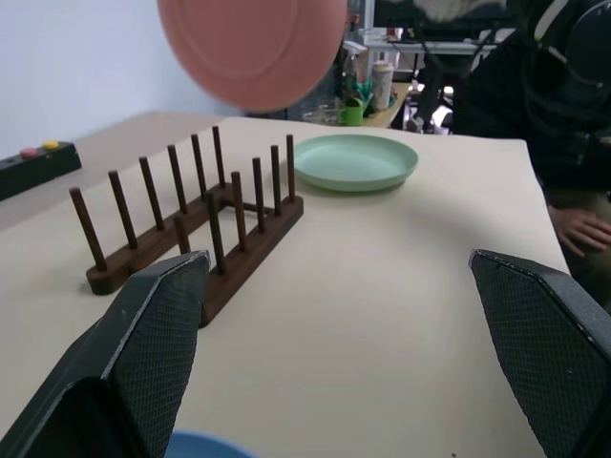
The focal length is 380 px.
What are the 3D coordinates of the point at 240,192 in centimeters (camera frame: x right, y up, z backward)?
(-5.8, 3.4, -33.0)

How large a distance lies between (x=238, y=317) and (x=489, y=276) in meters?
0.24

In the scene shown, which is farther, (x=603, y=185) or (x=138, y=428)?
(x=603, y=185)

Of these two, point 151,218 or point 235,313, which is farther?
point 151,218

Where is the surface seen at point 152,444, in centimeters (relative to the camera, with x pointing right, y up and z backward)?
(-2.8, -3.8, -6.6)

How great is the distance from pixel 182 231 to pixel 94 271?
122 millimetres

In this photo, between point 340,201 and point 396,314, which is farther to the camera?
point 340,201

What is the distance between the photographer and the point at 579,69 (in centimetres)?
30.3

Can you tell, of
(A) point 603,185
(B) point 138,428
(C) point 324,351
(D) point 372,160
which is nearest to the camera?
(B) point 138,428

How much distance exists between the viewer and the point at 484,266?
94 millimetres

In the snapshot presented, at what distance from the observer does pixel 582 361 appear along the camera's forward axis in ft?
0.20

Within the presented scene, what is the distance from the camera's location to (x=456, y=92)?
3.097 feet

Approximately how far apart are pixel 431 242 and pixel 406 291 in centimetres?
8.8

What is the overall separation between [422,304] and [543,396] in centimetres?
24.7

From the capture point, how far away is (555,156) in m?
0.85

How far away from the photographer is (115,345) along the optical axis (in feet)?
0.20

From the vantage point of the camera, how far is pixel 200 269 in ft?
0.32

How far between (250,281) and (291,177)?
0.460ft

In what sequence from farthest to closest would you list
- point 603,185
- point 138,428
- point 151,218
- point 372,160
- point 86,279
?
point 603,185 > point 372,160 > point 151,218 > point 86,279 > point 138,428

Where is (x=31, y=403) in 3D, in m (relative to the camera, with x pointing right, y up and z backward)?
(-0.041, -0.026, -0.056)

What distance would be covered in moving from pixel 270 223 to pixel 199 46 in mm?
184

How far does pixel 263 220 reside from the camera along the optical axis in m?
0.38

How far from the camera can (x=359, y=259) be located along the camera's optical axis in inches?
14.57
